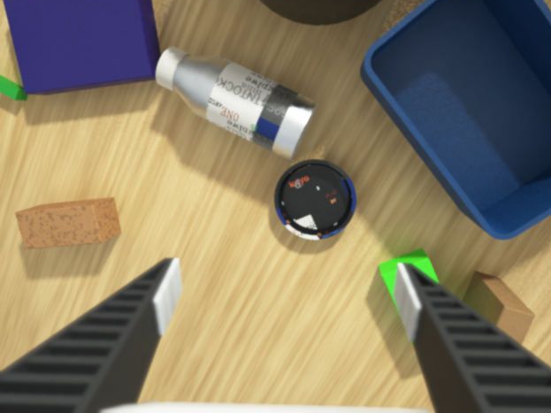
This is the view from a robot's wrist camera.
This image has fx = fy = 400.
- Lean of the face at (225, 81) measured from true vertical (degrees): 66°
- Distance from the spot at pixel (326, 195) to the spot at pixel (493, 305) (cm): 14.4 centimetres
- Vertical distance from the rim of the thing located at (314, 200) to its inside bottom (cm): 1.0 centimetres
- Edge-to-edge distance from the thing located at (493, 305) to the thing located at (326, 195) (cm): 11.0 centimetres
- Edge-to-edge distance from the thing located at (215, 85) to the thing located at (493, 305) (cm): 17.3 centimetres
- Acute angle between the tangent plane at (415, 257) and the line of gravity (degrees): 1°
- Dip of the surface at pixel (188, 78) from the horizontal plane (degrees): 25°
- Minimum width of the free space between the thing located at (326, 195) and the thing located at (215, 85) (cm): 0.6 centimetres
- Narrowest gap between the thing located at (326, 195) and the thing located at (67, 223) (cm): 14.6 centimetres
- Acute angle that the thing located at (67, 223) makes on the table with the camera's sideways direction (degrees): 7°
